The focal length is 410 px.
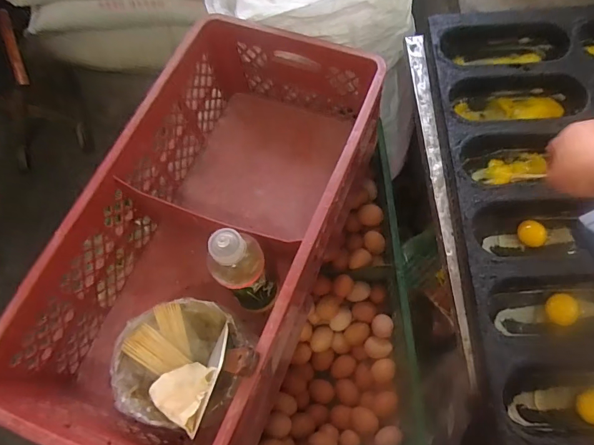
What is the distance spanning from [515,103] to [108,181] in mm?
596

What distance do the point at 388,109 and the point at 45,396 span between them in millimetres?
778

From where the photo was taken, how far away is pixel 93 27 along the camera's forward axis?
1.563 meters

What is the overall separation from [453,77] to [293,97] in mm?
351

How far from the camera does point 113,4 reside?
147.9 centimetres

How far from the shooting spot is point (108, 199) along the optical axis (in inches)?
25.11

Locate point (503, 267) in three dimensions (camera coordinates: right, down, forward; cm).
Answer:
(23.6, 5.2, 44.9)

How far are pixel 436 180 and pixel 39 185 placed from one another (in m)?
1.410

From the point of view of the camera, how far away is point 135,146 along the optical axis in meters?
0.663

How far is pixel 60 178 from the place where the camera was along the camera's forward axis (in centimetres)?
152.7

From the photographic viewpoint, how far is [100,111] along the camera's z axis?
162.8 centimetres

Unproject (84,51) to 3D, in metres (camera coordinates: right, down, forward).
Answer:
(-0.755, -0.609, 1.597)

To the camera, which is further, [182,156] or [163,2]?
[163,2]

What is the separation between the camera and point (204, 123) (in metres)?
0.828

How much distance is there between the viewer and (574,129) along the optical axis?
36.7 cm

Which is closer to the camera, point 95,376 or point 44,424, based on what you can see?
point 44,424

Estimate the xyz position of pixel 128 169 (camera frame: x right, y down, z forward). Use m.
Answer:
(-0.252, -0.079, 0.658)

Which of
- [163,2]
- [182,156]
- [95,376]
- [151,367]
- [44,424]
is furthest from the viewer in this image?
[163,2]

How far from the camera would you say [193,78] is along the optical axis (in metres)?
0.751

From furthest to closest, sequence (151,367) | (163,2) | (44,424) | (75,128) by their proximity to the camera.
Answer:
(75,128) > (163,2) > (151,367) > (44,424)

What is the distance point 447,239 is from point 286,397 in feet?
1.350

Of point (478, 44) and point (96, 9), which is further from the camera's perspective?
point (96, 9)

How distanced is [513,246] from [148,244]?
0.599 metres
